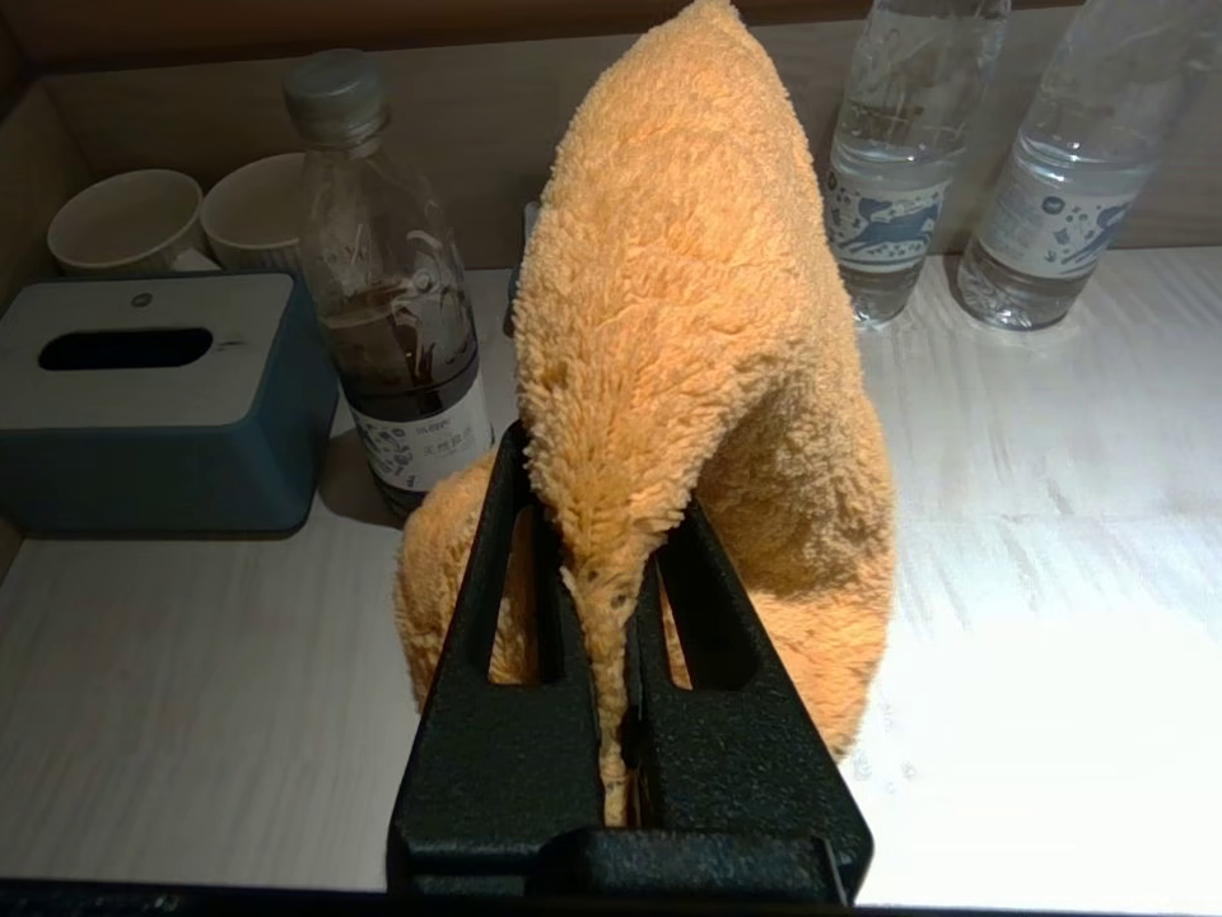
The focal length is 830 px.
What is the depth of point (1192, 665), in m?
0.347
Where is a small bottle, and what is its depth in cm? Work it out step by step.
Pixel: (383, 275)
Endpoints: (315, 300), (456, 253)
Apparent span = √((456 - 315)² + (300 - 253)²) = 149 px
Actual span ≈ 5.6 cm
Depth = focal length · actual span / apparent span = 830 · 5.6 / 149 = 31.2 cm
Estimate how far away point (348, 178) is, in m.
0.277
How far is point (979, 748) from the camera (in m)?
0.335
